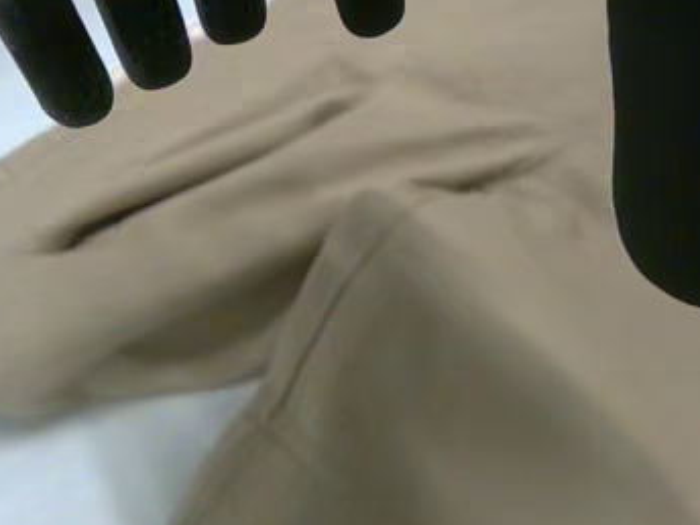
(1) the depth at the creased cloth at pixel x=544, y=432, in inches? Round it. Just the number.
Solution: 7
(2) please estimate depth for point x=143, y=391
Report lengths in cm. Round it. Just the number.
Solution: 25
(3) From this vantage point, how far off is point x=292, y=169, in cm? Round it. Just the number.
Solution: 26
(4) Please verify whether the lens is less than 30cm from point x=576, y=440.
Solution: yes
